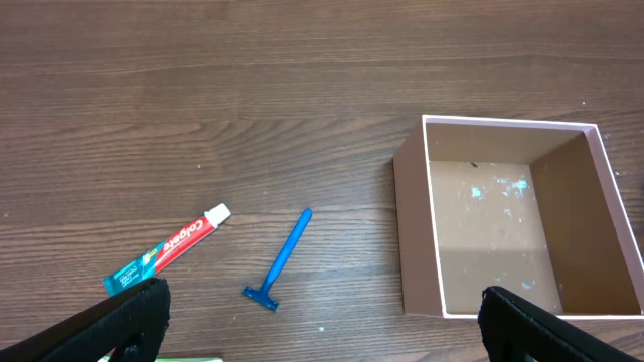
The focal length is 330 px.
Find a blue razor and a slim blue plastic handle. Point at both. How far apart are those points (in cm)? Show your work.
Blue razor: at (256, 295), depth ≈ 34.1 cm
Slim blue plastic handle: at (292, 241), depth ≈ 35.7 cm
Difference across the image ≈ 6.5 cm
Depth difference = 35.7 - 34.1 = 1.6 cm
Distance = √(difference across the image² + depth difference²) = √(6.5² + 1.6²) = 6.7 cm
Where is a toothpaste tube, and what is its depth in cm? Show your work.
Pixel: (148, 264)
Opposite edges: (106, 291), (229, 211)
Span in pixels = √((229 - 106)² + (291 - 211)²) = 147 px
Physical span ≈ 14.8 cm
Depth = focal length · physical span / span in pixels = 330 · 14.8 / 147 = 33.2 cm
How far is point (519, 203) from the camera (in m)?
0.409
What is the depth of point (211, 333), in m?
0.332
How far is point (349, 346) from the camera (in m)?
0.338
